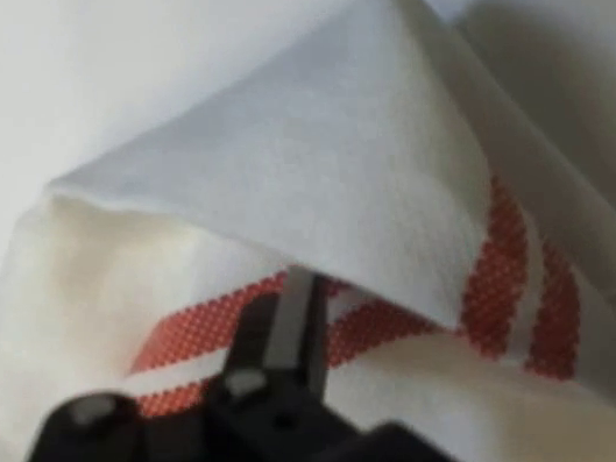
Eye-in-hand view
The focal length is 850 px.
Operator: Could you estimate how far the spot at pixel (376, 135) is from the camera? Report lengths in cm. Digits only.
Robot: 13.7
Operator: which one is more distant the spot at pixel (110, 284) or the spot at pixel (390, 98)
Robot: spot at pixel (110, 284)
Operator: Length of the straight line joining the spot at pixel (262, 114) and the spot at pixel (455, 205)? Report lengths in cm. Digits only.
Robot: 3.7
